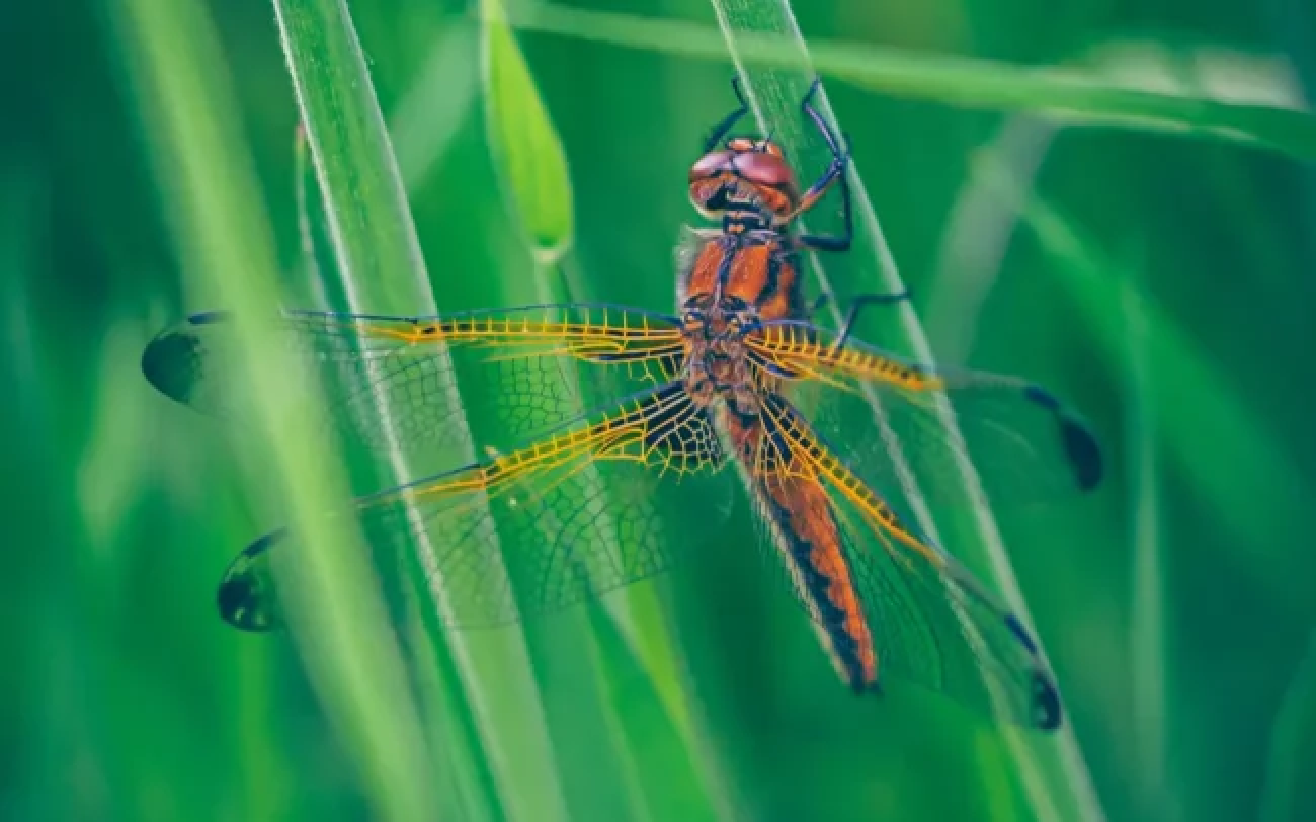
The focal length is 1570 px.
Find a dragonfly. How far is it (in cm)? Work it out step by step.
Position in the image: (677, 444)
Endpoints: (142, 363), (1090, 484)
Apparent span = √((1090 − 142)² + (484 − 363)²) = 956 px
True span ≈ 6.8 cm
Distance = focal length × true span ÷ apparent span = 1570 × 6.8 ÷ 956 = 11.2 cm
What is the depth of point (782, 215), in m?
0.114
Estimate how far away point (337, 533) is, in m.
0.109
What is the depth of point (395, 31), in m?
0.119
